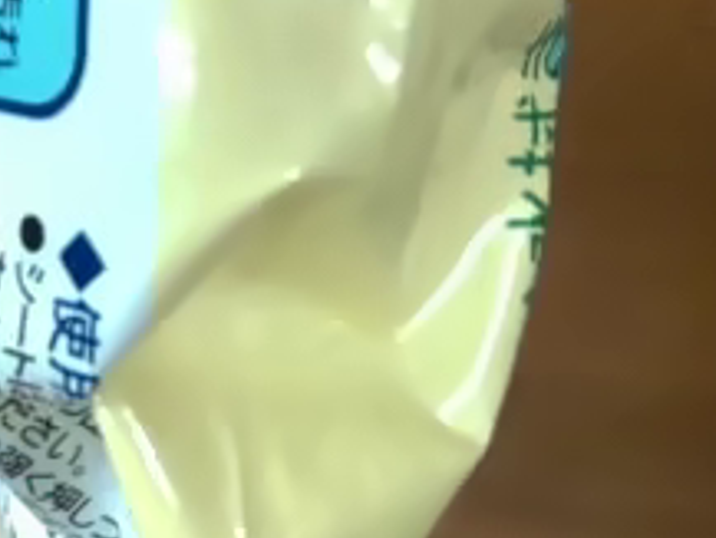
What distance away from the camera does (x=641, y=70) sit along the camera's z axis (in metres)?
0.429

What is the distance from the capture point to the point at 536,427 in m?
0.372

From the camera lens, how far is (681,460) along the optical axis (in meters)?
0.365

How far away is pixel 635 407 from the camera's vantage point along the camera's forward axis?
373 millimetres

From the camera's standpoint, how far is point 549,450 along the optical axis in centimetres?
36.8

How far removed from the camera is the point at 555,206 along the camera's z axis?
0.407 metres

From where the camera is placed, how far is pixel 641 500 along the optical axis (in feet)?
1.180
